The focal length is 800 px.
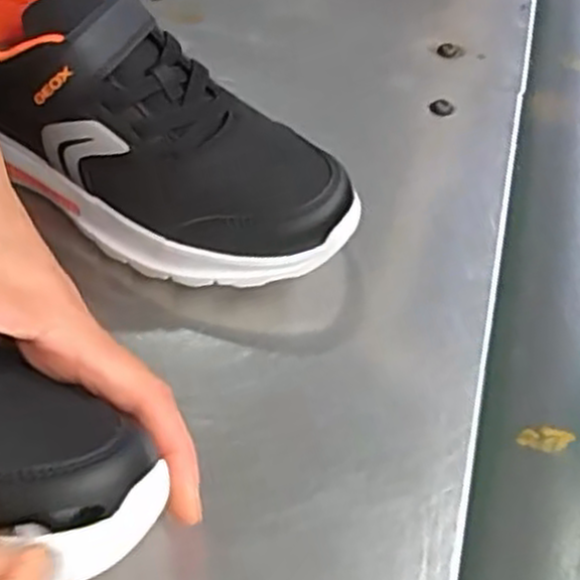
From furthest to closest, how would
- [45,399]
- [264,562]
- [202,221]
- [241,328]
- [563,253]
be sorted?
[563,253]
[241,328]
[202,221]
[264,562]
[45,399]

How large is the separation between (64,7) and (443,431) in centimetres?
25.5

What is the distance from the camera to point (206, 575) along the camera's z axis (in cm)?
31.5

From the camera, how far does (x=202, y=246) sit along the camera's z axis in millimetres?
362

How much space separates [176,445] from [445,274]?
0.19 metres

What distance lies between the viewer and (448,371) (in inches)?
14.90

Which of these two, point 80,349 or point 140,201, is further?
point 140,201

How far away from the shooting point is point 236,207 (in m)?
0.36

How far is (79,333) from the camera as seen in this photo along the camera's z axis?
28.2 centimetres

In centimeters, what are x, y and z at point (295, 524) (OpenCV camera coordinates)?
(0.1, 9.2, 33.3)

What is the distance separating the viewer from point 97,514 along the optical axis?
0.811 feet

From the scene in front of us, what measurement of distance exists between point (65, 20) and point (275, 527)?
236mm

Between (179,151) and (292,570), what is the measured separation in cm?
18.1

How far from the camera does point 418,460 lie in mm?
355

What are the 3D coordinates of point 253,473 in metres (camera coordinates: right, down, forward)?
(-0.016, 0.075, 0.342)

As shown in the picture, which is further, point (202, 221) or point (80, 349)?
point (202, 221)

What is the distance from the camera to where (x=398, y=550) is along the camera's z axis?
1.091 feet

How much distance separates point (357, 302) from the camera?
407 millimetres

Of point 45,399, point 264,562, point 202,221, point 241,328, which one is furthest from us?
point 241,328

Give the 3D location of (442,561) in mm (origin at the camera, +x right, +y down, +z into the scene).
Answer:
(58, 104, 333)

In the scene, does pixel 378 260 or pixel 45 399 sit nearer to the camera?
pixel 45 399

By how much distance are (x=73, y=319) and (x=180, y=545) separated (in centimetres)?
10.0

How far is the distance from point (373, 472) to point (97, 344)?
0.442 feet
